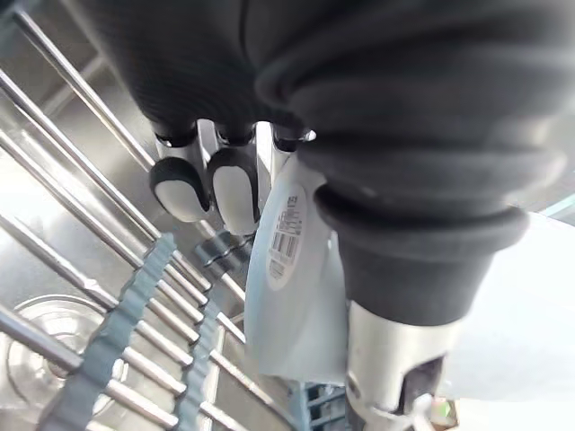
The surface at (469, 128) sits 2 in from the camera.
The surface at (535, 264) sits 3 in from the camera.
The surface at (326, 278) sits 3 in from the camera.
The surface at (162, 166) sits 4 in from the camera.
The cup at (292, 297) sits 3 in from the camera.
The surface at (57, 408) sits 4 in from the camera.
